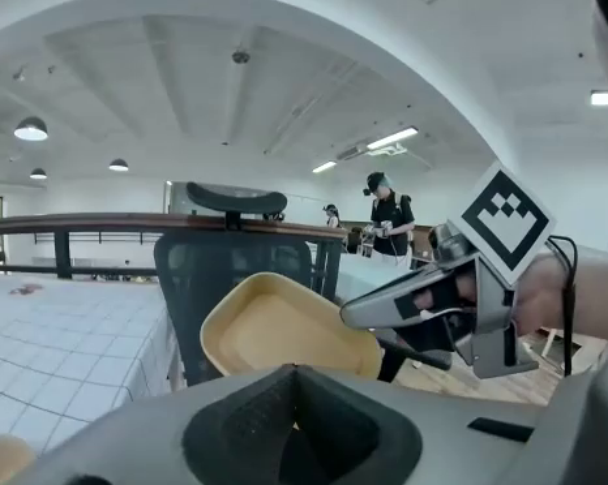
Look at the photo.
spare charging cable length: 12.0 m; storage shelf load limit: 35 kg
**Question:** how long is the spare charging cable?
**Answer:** 12.0 m

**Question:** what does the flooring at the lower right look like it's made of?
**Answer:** It looks like light-coloured wood planks.

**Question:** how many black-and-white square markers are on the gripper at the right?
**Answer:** There is one marker visible.

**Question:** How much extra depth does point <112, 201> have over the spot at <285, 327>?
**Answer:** 4.19 meters.

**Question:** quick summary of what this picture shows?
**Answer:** A wrist or gripper camera view of a bright white room, with a tan tray held near a second gripper, a mesh-backed chair, a white tiled surface and people in the background.

